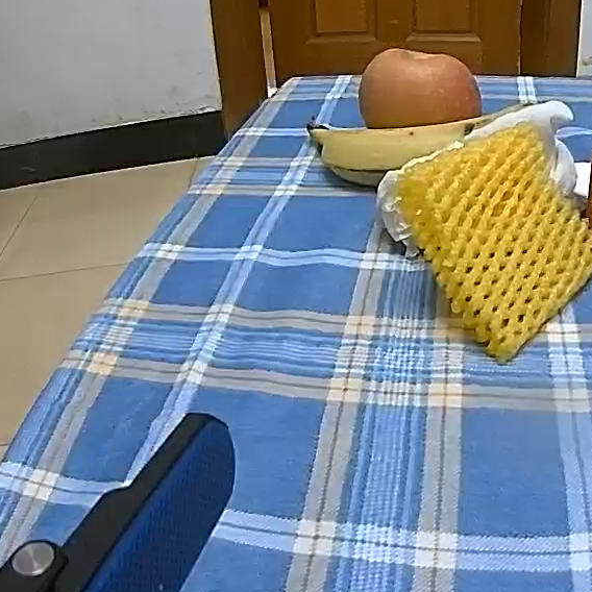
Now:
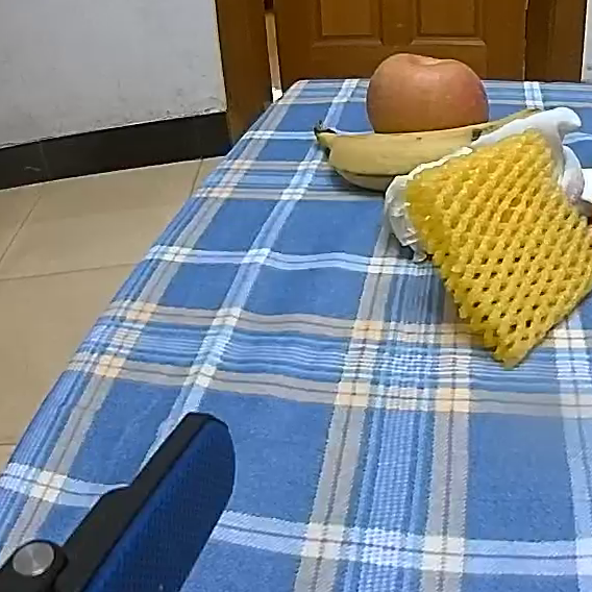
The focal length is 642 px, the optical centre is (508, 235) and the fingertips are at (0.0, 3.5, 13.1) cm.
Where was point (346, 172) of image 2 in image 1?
[339, 168]
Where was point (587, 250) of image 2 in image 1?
[580, 244]
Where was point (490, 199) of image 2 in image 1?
[482, 193]
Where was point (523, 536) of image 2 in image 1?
[517, 531]
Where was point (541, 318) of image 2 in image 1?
[534, 312]
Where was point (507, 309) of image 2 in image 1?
[499, 303]
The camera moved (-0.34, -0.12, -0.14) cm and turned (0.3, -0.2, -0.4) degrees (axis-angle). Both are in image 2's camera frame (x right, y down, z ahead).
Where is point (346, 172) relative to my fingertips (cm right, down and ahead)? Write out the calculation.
Same point in image 1: (339, 168)
Lens distortion: small
Corrected for the turn = (339, 168) rotated by (-0.3, 0.2, 0.4) degrees = (342, 170)
Disparity in x = 342 - 346 = -4 px, too small to triangulate
Estimated depth ≈ 35.9 cm
Right of the camera ≈ -9.3 cm
Down from the camera ≈ -3.6 cm
From the fingertips = (right, down, depth) - fingertips = (-9.3, -3.6, 35.9) - (0.0, 3.5, 13.1) = (-9.3, -7.1, 22.8) cm
Between the fingers? no
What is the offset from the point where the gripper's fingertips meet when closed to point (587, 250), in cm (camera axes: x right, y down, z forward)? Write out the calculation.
Same point in image 1: (580, 244)
Lens distortion: small
Corrected for the turn = (580, 244) rotated by (-0.3, 0.2, 0.4) degrees = (582, 248)
Disparity in x = 582 - 587 = -5 px, too small to triangulate
Estimated depth ≈ 28.8 cm
Right of the camera = (x - centre x) · depth / focal length = (587 - 508) · 28.8 / 642 = 3.5 cm
Down from the camera = (y - centre y) · depth / focal length = (250 - 235) · 28.8 / 642 = 0.7 cm
From the fingertips = (right, down, depth) - fingertips = (3.5, 0.7, 28.8) - (0.0, 3.5, 13.1) = (3.5, -2.8, 15.7) cm
Between the fingers? no
